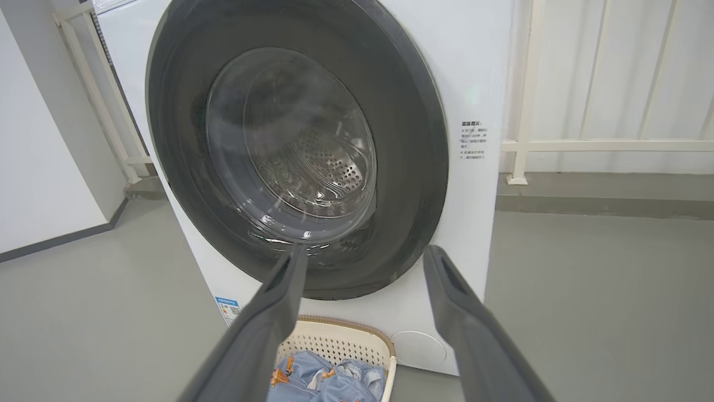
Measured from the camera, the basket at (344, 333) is 55.5 cm away.
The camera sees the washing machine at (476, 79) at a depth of 32.3 cm.
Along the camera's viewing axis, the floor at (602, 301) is 67.9 cm out.
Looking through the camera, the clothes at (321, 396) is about 48.0 cm away.
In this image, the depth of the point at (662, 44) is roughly 84.4 cm.
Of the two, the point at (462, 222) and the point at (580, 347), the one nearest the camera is the point at (462, 222).
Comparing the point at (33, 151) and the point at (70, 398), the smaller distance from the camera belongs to the point at (70, 398).
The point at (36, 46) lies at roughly 116.9 cm from the camera.
